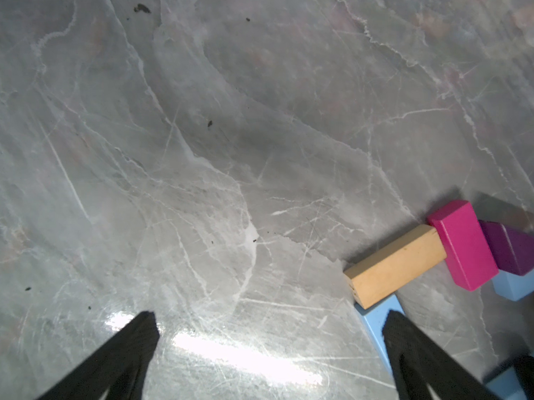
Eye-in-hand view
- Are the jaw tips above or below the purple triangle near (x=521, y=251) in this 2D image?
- In the 2D image, the jaw tips are below the purple triangle near (x=521, y=251).
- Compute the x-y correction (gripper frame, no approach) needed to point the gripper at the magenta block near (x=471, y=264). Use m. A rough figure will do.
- To line the gripper up with the magenta block near (x=471, y=264) in its own frame, it should move 0.15 meters right and 0.04 meters down.
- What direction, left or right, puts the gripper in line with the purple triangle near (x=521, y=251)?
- Confirmed: right.
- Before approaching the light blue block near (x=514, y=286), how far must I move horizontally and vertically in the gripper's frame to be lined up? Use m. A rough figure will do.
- It's 0.19 meters right and 0.06 meters down in the gripper's frame.
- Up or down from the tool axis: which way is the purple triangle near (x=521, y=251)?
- In the end effector's frame, pointing straight at the purple triangle near (x=521, y=251) requires the gripper to move down.
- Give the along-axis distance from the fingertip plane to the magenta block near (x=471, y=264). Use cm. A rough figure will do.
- About 8 centimeters, forward only.
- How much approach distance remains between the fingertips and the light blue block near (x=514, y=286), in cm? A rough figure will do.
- Approx. 7 centimeters.
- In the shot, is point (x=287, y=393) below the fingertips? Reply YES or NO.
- YES.
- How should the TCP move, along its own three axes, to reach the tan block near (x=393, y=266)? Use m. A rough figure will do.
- Measured from the fingertips in the end effector's frame, the tan block near (x=393, y=266) lies 0.09 meters right, 0.04 meters down and 0.07 meters forward.
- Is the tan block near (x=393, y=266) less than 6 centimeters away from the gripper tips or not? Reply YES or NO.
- NO
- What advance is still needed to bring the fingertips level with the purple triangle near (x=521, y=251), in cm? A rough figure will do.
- Approximately 7 centimeters.
